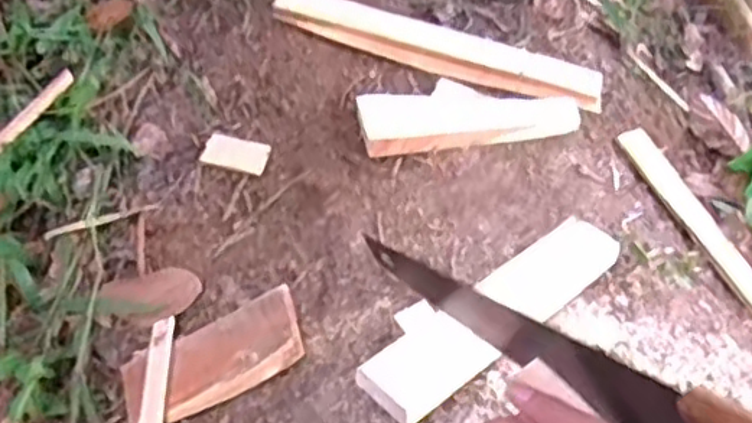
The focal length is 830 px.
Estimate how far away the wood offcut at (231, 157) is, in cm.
93.0
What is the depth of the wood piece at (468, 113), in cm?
94.5
